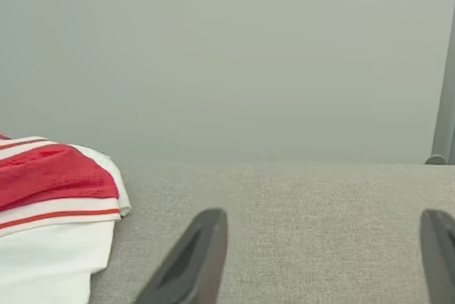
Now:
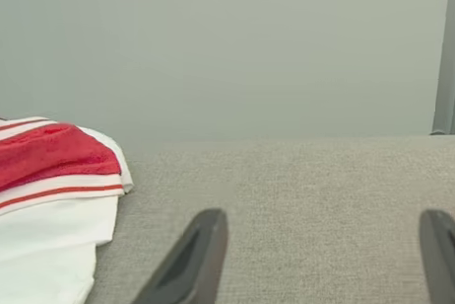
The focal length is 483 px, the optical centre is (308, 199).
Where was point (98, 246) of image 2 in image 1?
[93, 274]
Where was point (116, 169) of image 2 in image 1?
[114, 193]
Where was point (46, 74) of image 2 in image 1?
[46, 85]
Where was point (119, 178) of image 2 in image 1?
[116, 202]
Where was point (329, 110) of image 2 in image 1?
[329, 132]
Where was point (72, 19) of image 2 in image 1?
[74, 31]
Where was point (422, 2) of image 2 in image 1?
[427, 29]
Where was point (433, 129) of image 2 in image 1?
[433, 155]
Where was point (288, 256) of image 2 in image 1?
[287, 292]
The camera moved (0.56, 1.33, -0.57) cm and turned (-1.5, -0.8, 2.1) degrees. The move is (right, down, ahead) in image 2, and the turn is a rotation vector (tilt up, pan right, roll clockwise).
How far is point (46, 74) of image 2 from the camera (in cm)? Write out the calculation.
Same point in image 1: (46, 85)
Lens distortion: small
Corrected for the turn = (46, 85) rotated by (1.5, 0.8, -2.1) degrees = (49, 82)
Parallax in y = 82 - 74 = 8 px, too small to triangulate
Depth ≈ 63.9 cm
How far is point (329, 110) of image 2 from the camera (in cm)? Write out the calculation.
Same point in image 1: (329, 132)
Lens distortion: small
Corrected for the turn = (329, 132) rotated by (1.5, 0.8, -2.1) degrees = (333, 118)
Parallax in y = 118 - 110 = 8 px, too small to triangulate
Depth ≈ 68.9 cm
